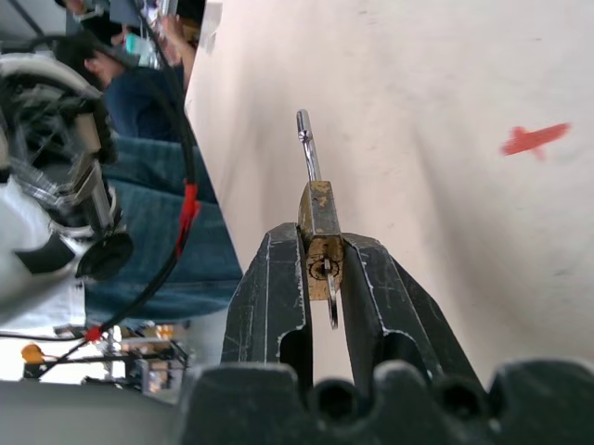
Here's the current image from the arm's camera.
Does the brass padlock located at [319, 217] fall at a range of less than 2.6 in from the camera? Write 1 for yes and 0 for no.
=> 0
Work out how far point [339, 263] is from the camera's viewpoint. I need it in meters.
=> 0.094 m
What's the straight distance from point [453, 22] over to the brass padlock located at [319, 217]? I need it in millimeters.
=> 84 mm
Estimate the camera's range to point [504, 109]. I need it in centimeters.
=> 10.3 cm
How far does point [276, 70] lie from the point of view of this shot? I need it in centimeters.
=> 26.1 cm
